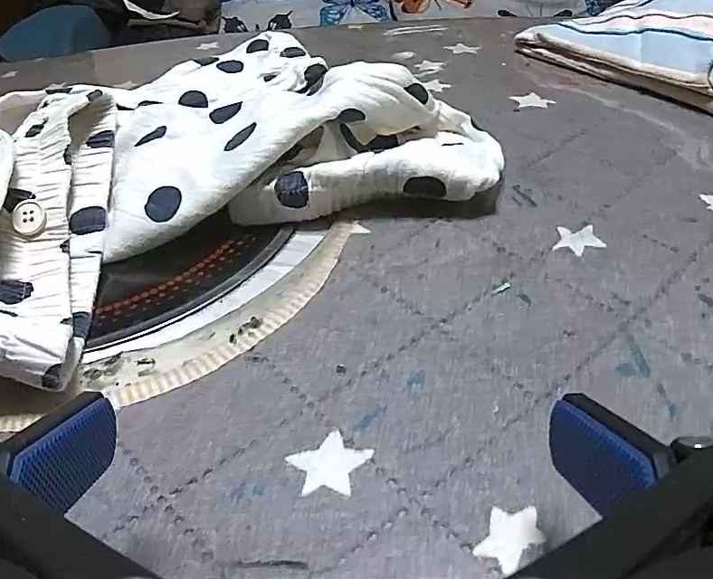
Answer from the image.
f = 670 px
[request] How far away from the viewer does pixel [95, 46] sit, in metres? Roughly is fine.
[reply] Looks like 1.48 metres.
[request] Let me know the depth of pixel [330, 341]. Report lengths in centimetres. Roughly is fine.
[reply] Estimated at 26 centimetres.
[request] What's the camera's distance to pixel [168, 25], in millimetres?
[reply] Close to 1526 millimetres.
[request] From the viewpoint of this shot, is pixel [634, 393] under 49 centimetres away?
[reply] yes
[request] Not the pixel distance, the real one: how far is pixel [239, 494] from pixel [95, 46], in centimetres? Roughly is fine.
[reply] Roughly 155 centimetres.
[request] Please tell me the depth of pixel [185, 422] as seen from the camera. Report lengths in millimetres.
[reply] Close to 226 millimetres.
